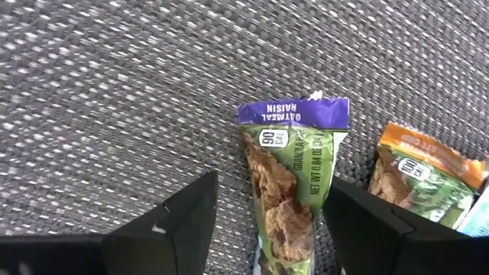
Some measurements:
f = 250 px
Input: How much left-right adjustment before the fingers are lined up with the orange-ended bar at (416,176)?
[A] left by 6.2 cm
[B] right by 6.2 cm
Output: [B]
